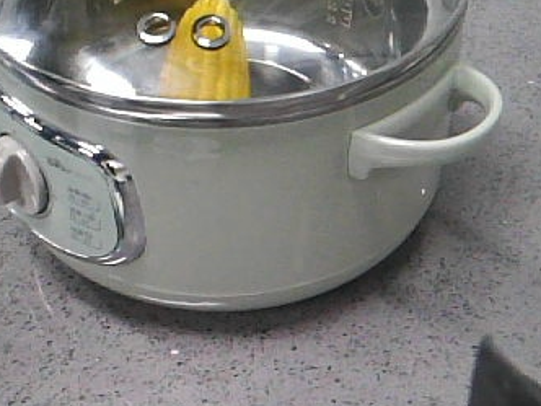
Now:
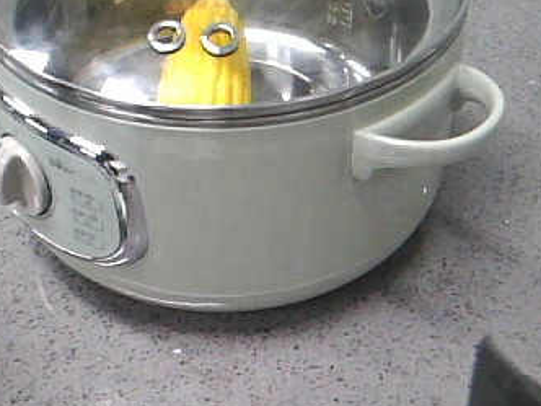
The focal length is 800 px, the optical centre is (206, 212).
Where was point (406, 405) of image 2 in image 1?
[404, 405]
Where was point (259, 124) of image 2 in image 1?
[257, 123]
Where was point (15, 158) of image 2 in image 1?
[13, 158]
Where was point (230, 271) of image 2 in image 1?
[228, 271]
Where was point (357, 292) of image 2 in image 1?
[355, 293]
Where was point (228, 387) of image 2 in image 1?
[226, 388]
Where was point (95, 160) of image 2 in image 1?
[92, 159]
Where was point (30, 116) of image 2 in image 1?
[29, 116]
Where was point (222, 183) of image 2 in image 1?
[219, 183]
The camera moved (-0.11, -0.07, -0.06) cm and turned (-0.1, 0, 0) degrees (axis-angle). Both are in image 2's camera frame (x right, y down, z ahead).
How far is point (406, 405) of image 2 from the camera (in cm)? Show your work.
In image 1: (404, 405)
Lens distortion: small
Without the rotation = (404, 405) rotated by (0.1, 0, 0) degrees = (404, 404)
Shift in x = 404 − 406 = -2 px, too small to triangulate
Depth by eye ≈ 37.5 cm
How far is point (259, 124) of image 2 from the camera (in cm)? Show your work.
In image 1: (257, 123)
Lens distortion: small
Without the rotation = (257, 123) rotated by (0.1, 0, 0) degrees = (257, 122)
Shift in x = 257 − 259 = -2 px, too small to triangulate
Depth by eye ≈ 31.3 cm
